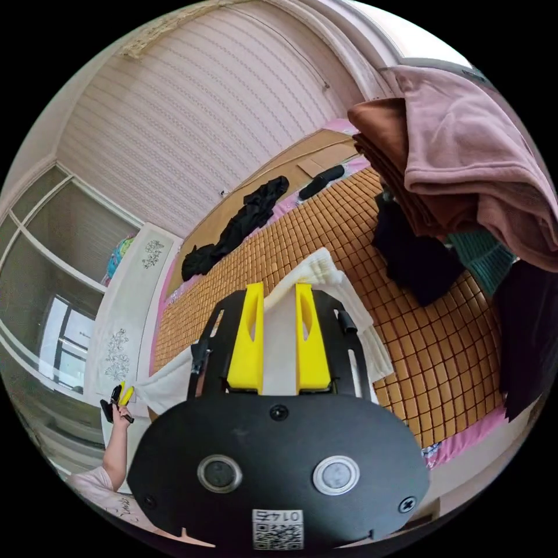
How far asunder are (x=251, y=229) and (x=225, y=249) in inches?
7.40

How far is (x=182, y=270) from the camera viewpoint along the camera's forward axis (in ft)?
3.739

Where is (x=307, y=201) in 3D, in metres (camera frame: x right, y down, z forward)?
(0.116, -0.355, 0.642)

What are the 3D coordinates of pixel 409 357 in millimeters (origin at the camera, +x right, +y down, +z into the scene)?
(250, 142, 235)

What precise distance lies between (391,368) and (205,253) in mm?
1110

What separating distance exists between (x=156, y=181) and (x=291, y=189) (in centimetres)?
157.7

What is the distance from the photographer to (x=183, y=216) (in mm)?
1659

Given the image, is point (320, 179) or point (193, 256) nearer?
point (320, 179)

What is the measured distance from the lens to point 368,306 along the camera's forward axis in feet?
1.088

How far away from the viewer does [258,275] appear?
2.007 ft

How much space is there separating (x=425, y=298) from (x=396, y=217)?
0.573 ft

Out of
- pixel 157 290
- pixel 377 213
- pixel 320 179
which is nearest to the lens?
pixel 377 213

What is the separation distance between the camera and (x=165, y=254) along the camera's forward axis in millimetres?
1597

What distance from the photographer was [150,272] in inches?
54.03

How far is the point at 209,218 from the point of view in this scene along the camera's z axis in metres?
1.505

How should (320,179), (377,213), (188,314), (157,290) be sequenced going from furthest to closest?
(157,290) → (188,314) → (320,179) → (377,213)

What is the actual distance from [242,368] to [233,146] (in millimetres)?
1782

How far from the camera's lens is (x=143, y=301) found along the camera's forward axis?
1.209 metres

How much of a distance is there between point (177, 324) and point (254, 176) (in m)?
1.348

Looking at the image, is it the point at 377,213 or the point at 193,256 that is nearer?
the point at 377,213

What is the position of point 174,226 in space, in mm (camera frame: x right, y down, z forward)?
(-1331, -727, 1728)

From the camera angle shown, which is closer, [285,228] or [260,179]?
[285,228]

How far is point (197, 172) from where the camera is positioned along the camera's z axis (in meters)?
1.299
